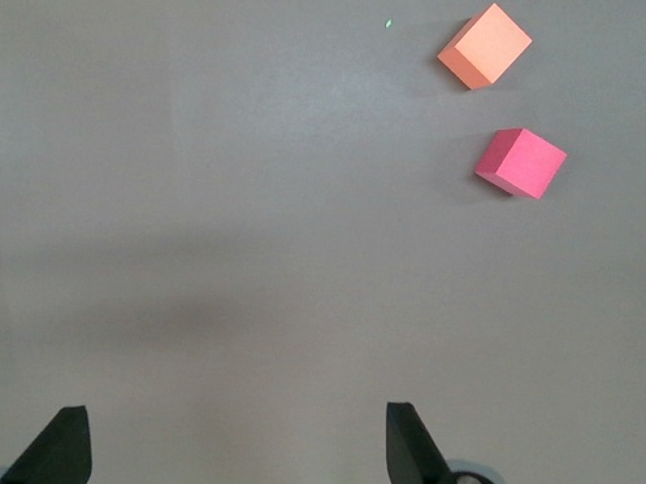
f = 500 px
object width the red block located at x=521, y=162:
8 cm
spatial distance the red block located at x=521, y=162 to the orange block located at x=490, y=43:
14 cm
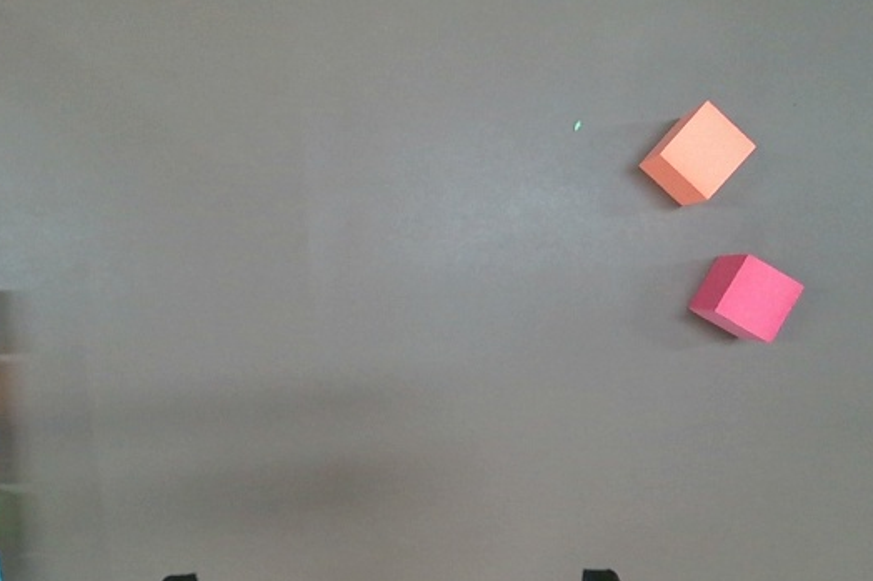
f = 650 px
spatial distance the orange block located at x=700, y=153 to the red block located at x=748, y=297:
14 cm
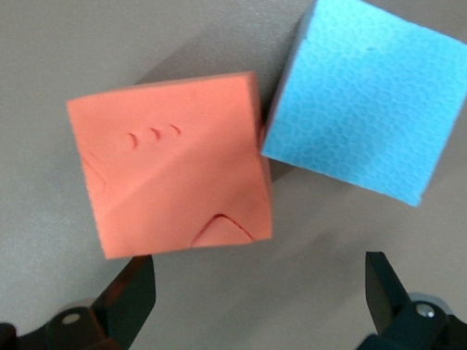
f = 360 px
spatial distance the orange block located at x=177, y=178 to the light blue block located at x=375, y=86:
8 cm
